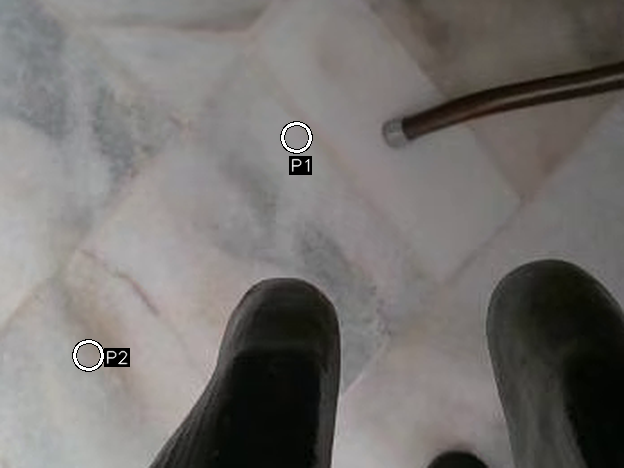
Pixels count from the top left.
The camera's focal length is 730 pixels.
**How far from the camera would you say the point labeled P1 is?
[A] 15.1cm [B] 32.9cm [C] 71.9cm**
[C] 71.9cm

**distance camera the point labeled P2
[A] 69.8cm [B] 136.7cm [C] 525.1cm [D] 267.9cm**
[A] 69.8cm

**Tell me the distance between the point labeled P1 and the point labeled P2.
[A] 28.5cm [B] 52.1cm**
[A] 28.5cm

